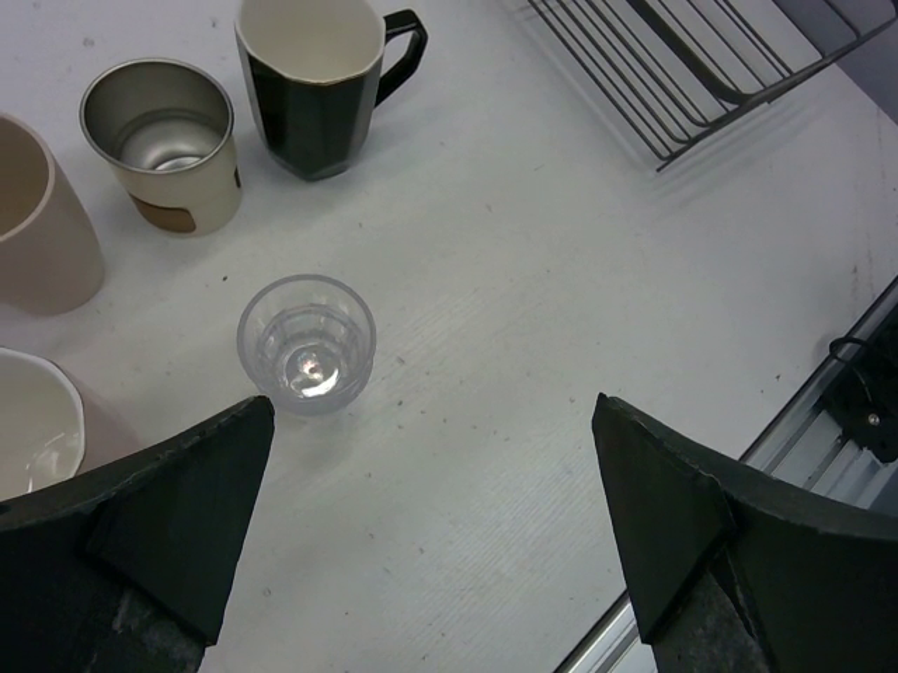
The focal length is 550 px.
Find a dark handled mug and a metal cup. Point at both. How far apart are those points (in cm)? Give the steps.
Dark handled mug: pixel (310, 52), depth ≈ 31.8 cm
Metal cup: pixel (157, 118), depth ≈ 33.6 cm
Gap across the image ≈ 10.5 cm
Depth gap = 33.6 - 31.8 = 1.8 cm
Straight-line distance = sqrt(gap across the image^2 + depth gap^2) = sqrt(10.5^2 + 1.8^2) = 10.7 cm
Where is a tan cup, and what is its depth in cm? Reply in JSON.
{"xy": [51, 260], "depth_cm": 27.4}
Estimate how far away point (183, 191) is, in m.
0.311
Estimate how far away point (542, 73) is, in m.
0.484
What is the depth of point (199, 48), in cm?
41.1
